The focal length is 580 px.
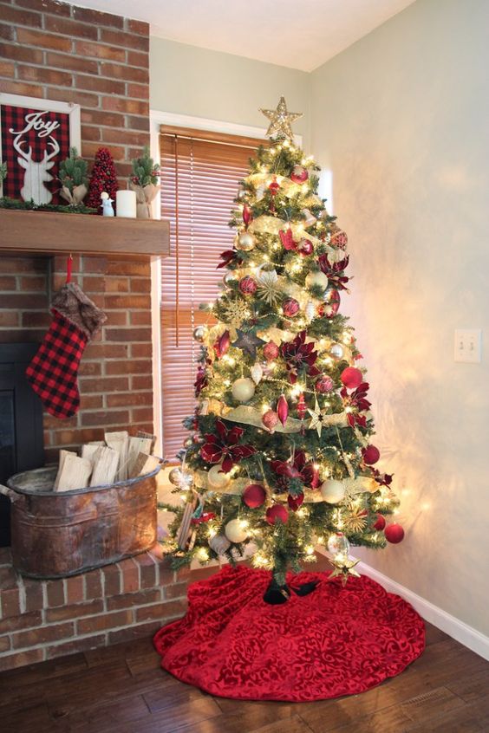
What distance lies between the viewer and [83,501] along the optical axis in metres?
2.08

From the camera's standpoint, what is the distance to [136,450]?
93.2 inches

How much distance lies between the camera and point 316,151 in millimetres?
3061

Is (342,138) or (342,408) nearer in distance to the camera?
(342,408)

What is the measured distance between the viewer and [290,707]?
5.95ft

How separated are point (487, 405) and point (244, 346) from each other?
0.89 metres

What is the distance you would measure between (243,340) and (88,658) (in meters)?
1.28

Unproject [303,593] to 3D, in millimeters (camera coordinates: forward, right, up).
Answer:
(2381, 245, -934)

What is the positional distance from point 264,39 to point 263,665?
2663mm

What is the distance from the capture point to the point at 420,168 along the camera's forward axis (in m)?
2.33

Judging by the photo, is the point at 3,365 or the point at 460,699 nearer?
the point at 460,699

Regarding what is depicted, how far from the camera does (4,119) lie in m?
2.32

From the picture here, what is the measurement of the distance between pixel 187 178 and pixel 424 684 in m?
2.38

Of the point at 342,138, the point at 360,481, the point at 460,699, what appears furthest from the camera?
the point at 342,138

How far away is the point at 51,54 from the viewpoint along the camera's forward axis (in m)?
2.39

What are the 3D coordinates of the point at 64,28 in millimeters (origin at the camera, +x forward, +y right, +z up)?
(2402, -748, 1408)

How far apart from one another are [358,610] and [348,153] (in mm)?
2059

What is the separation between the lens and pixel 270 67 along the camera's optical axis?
9.80ft

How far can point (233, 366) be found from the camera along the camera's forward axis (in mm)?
2146

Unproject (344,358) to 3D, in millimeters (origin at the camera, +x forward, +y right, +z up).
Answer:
(2193, 380, 31)

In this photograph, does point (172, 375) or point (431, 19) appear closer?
point (431, 19)

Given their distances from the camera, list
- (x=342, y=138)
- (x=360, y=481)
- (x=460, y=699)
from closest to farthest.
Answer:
1. (x=460, y=699)
2. (x=360, y=481)
3. (x=342, y=138)

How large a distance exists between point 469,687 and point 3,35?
9.67 ft
